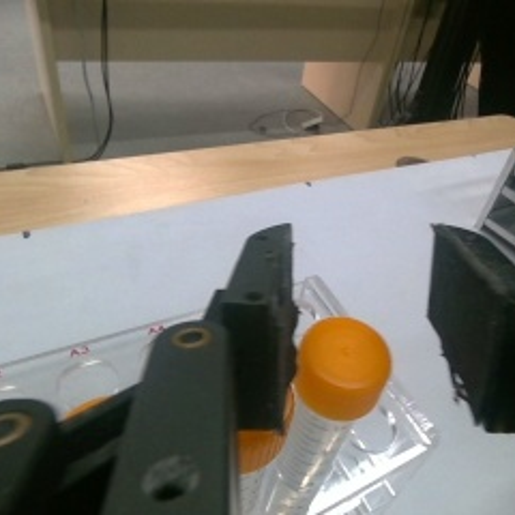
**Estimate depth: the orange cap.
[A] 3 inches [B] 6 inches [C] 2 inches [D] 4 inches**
[D]

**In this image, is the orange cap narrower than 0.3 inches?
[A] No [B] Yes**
[A]

